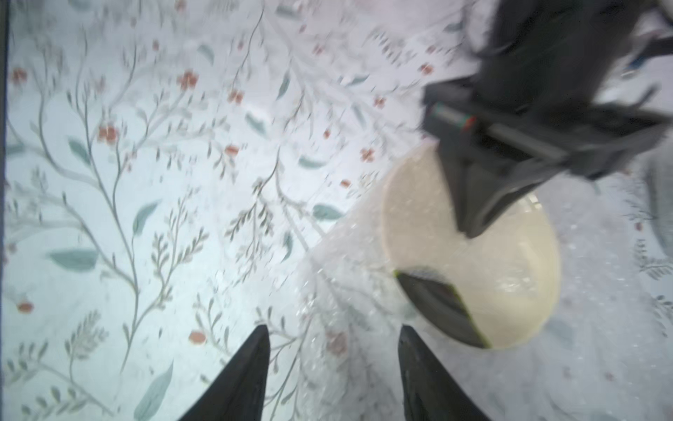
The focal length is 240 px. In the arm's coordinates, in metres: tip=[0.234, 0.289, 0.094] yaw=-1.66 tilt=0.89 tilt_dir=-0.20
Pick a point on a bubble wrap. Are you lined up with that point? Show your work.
Bubble wrap: pixel (592, 370)
Spot straight below the gripper: (319, 331)
Offset right in the picture: about 0.216 m
Offset up in the picture: about -0.025 m
Picture right, in the arm's axes = (cos(yaw), sin(yaw)) = (cos(-1.66), sin(-1.66)) = (-0.089, -0.996)
Picture up, in the arm's axes = (-sin(yaw), cos(yaw)) = (0.996, -0.089)
Move = offset right * picture right + offset up * picture up = 0.216 * (-0.089, -0.996) + (-0.025) * (0.996, -0.089) = (-0.044, -0.213) m
Goal = tip + move = (0.234, 0.289) + (-0.044, -0.213) = (0.190, 0.076) m
Distance to move = sqrt((-0.044)^2 + (-0.213)^2) = 0.217 m
Lined up (within 0.02 m)? 0.217 >= 0.02, so no
